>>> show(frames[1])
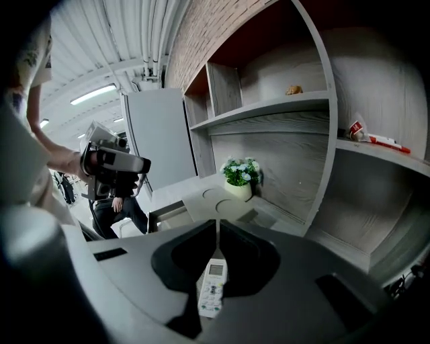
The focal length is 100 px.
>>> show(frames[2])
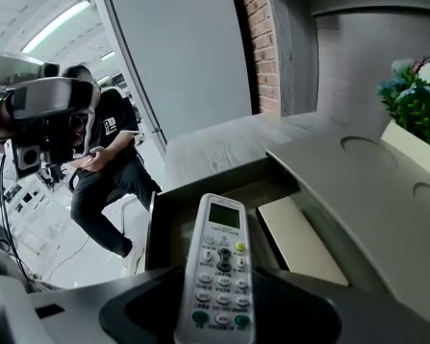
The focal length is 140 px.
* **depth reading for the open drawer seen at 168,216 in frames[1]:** 14.9 in
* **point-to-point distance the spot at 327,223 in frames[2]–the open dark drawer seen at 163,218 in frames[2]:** 7.2 in
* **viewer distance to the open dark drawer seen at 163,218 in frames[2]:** 6.5 in
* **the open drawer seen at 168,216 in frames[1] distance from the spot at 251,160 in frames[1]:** 16.2 in
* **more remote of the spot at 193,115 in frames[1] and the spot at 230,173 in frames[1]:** the spot at 193,115 in frames[1]
